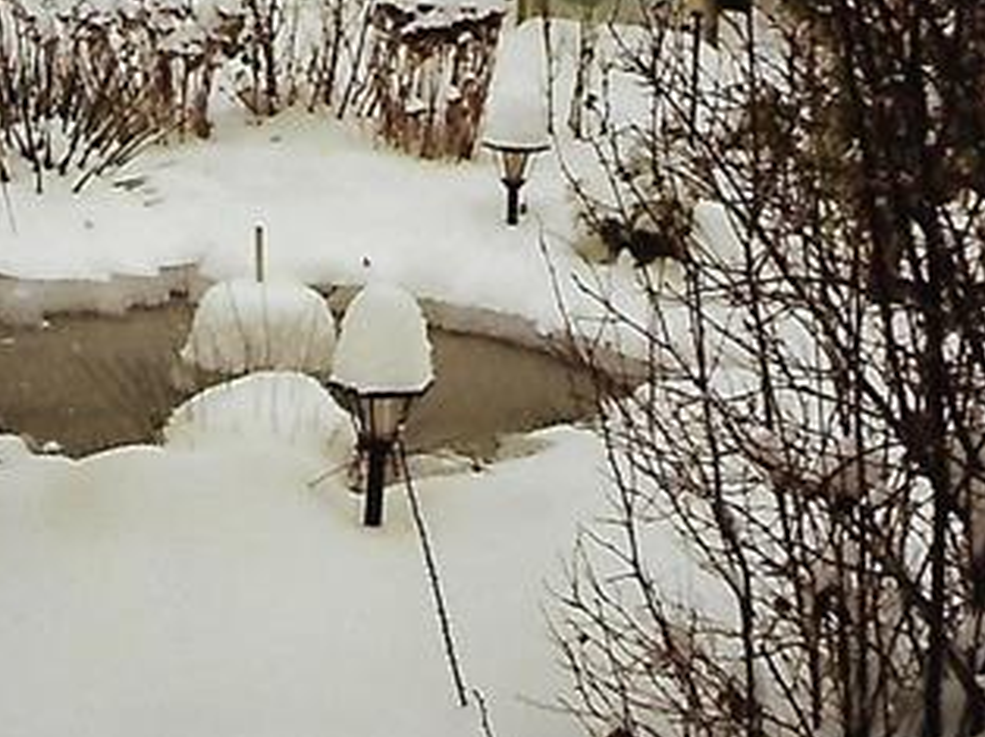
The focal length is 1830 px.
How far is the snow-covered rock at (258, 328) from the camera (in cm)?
462.1
